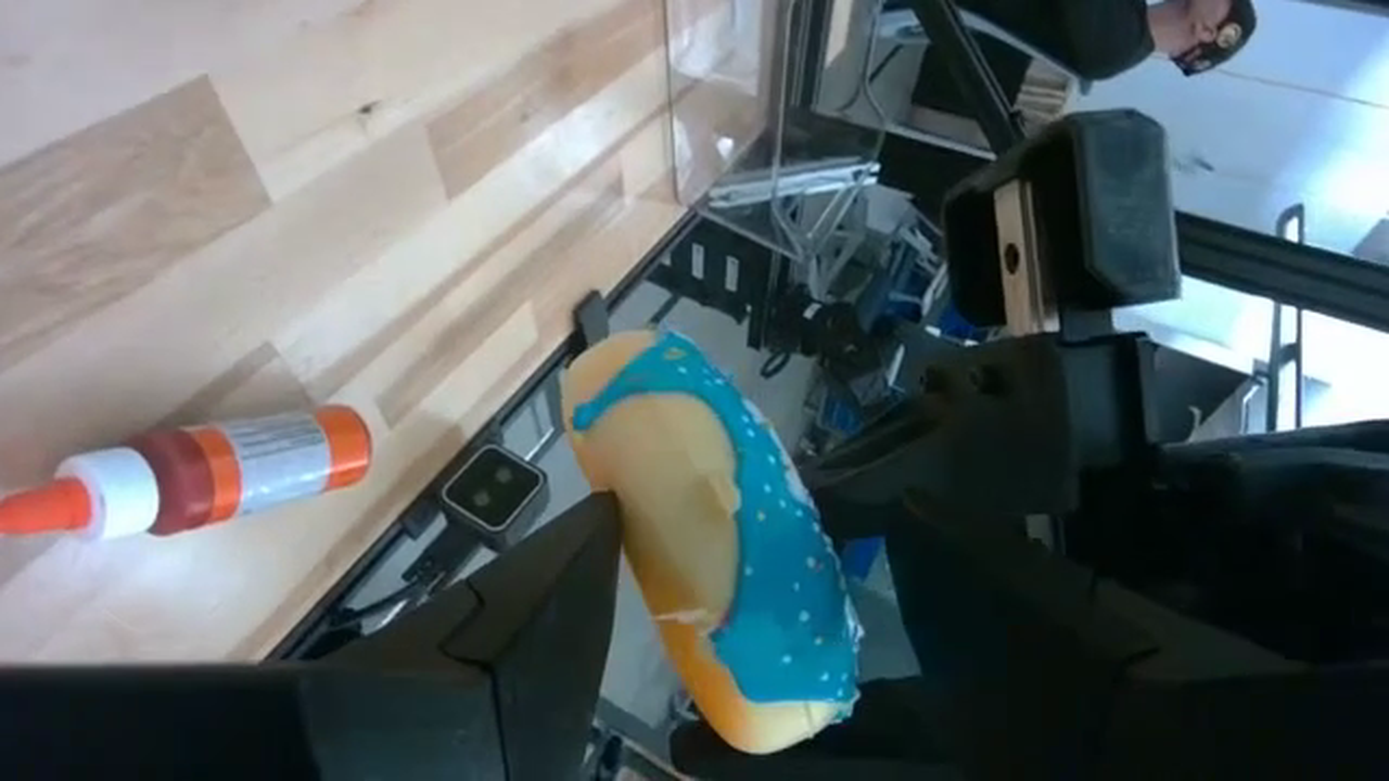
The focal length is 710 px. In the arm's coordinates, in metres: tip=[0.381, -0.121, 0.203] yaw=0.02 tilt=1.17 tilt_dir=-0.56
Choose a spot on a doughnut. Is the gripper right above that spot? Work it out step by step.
Doughnut: pixel (717, 565)
Spot straight below the gripper: (763, 520)
Gap right in the picture ≈ -0.010 m
Gap up in the picture ≈ 0.000 m
Picture right, in the arm's axes = (cos(yaw), sin(yaw)) = (cos(0.02), sin(0.02)) = (1.000, 0.020)
Picture up, in the arm's axes = (-sin(yaw), cos(yaw)) = (-0.020, 1.000)
Move = gap right · picture right + gap up · picture up = -0.010 · (1.000, 0.020) + 0.000 · (-0.020, 1.000) = (-0.010, 0.000) m
Goal = tip + move = (0.381, -0.121) + (-0.010, 0.000) = (0.371, -0.121) m
Distance to move = √((-0.010)² + 0.000²) = 0.010 m
Lined up (within 0.02 m)? 0.010 < 0.02, so yes
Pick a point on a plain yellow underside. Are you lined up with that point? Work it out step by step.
Plain yellow underside: pixel (676, 504)
Spot straight below the gripper: (763, 520)
Gap right in the picture ≈ -0.006 m
Gap up in the picture ≈ 0.005 m
Picture right, in the arm's axes = (cos(yaw), sin(yaw)) = (cos(0.02), sin(0.02)) = (1.000, 0.020)
Picture up, in the arm's axes = (-sin(yaw), cos(yaw)) = (-0.020, 1.000)
Move = gap right · picture right + gap up · picture up = -0.006 · (1.000, 0.020) + 0.005 · (-0.020, 1.000) = (-0.006, 0.005) m
Goal = tip + move = (0.381, -0.121) + (-0.006, 0.005) = (0.375, -0.116) m
Distance to move = √((-0.006)² + 0.005²) = 0.008 m
Lined up (within 0.02 m)? 0.008 < 0.02, so yes
